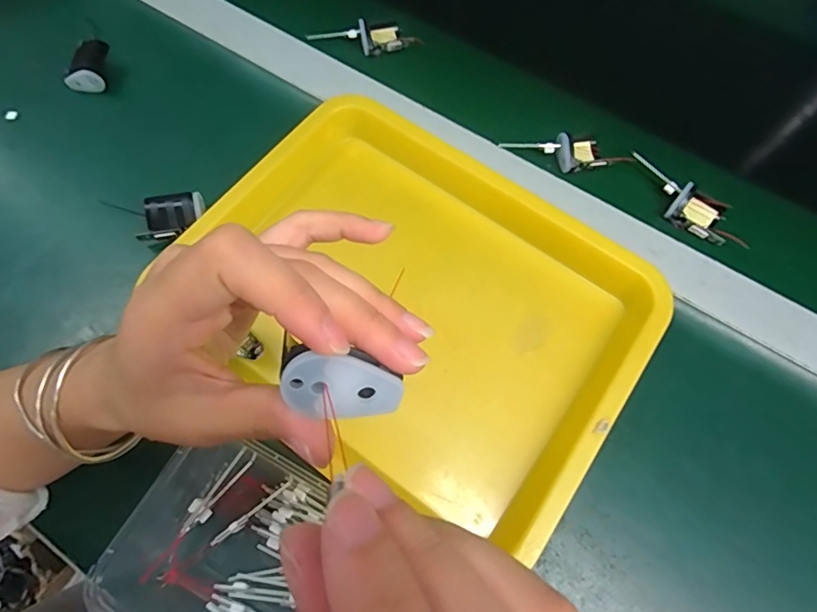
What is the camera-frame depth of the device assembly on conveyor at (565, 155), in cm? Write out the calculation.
Edges: (498, 144), (633, 161)
True span across the view: about 12.3 cm
Span in the image = sqrt((633 - 498)^2 + (161 - 144)^2) = 136 px
Focal length: about 480 px
Distance = focal length * true span / span in the image = 480 * 12.3 / 136 = 43.4 cm
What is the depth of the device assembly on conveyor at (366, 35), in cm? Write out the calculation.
Edges: (305, 36), (421, 42)
True span across the view: about 11.8 cm
Span in the image = sqrt((421 - 305)^2 + (42 - 36)^2) = 116 px
Distance = focal length * true span / span in the image = 480 * 11.8 / 116 = 48.8 cm
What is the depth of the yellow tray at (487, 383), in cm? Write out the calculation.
Edges: (216, 200), (610, 431)
True span across the view: about 35.0 cm
Span in the image = sqrt((610 - 216)^2 + (431 - 200)^2) = 457 px
Distance = focal length * true span / span in the image = 480 * 35.0 / 457 = 36.8 cm
